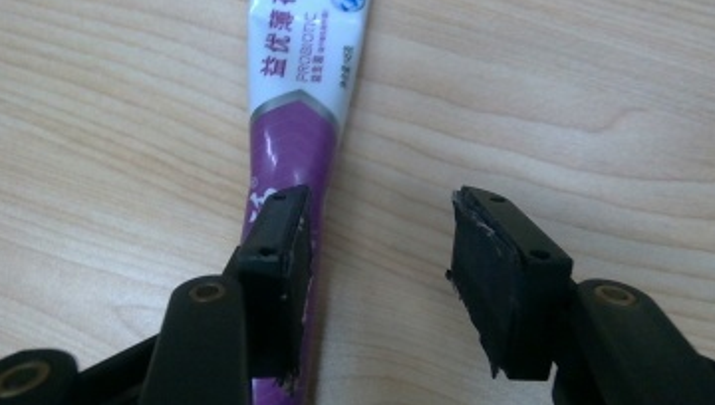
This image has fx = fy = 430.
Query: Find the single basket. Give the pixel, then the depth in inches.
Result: no single basket in view
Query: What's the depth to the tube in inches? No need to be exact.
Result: 5 inches
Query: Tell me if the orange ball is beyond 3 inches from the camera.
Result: not in the image
